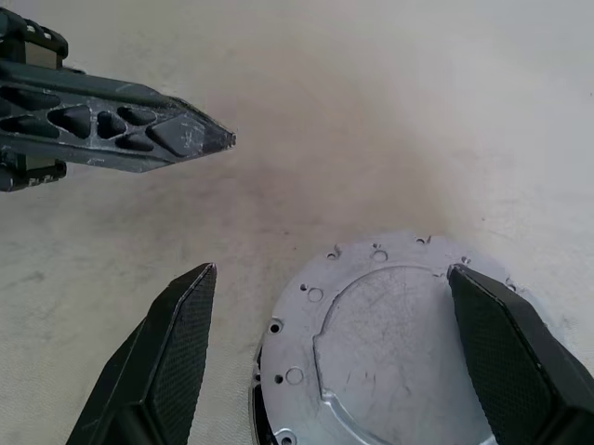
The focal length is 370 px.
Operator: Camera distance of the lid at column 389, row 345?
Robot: 95 millimeters.
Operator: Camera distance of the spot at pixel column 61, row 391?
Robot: 136 millimeters.
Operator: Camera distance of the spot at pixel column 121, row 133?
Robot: 119 millimeters.
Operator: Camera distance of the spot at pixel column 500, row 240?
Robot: 166 millimeters.
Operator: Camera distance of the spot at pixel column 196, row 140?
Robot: 127 millimeters.
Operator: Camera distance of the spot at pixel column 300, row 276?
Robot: 111 millimeters.
